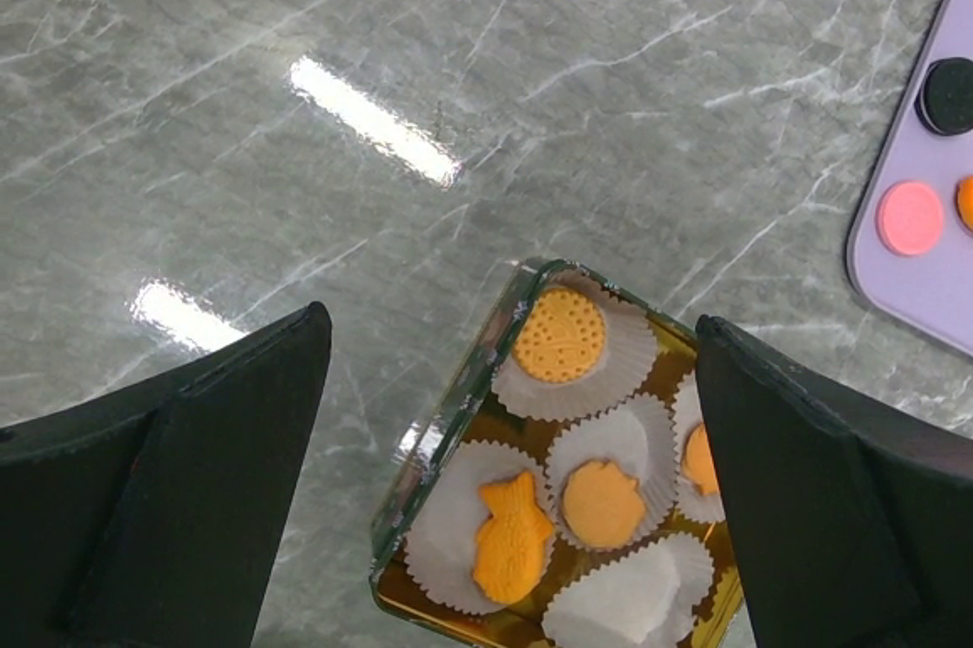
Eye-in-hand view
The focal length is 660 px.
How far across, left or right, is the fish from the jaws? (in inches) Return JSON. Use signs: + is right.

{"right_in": -0.3}

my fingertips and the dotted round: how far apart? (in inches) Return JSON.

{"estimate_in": 7.2}

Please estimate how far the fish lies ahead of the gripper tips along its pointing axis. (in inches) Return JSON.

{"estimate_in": 0.5}

